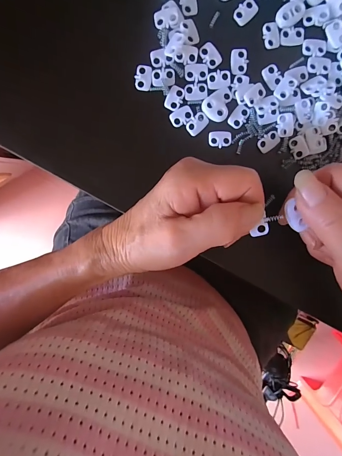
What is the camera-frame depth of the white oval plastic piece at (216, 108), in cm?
22.9
